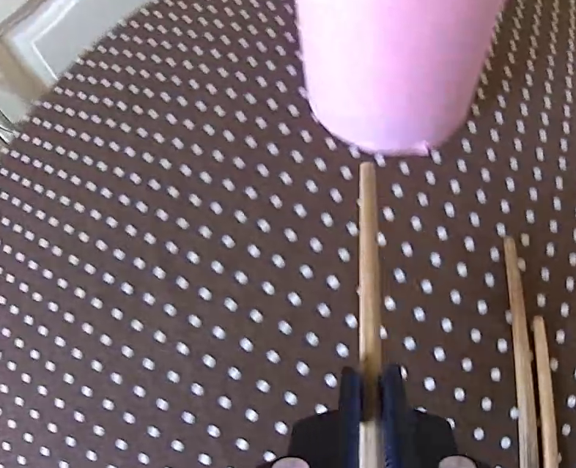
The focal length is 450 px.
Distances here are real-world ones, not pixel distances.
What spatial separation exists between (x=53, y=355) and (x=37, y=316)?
0.023m

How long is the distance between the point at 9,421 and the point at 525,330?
0.250 m

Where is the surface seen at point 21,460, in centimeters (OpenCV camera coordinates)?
(-13.8, 10.6, 17.4)

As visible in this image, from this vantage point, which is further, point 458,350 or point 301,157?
point 301,157

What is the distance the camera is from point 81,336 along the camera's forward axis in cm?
19.4

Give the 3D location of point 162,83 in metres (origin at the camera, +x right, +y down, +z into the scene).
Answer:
(-0.076, -0.089, 0.249)

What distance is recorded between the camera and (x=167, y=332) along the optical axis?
19.0cm

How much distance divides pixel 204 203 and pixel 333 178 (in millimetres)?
62

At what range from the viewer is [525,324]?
170 millimetres

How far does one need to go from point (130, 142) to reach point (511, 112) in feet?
0.678

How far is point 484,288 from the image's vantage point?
0.180 m

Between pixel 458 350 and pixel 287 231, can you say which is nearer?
pixel 458 350

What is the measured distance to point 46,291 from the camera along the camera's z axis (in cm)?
20.6

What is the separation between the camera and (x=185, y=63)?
0.836ft

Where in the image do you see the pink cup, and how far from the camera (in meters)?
(397, 26), 0.146 meters

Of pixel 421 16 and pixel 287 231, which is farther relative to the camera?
pixel 287 231

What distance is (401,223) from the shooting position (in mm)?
196

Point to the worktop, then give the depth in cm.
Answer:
(157, 246), 20.7 cm

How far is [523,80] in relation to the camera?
223 mm
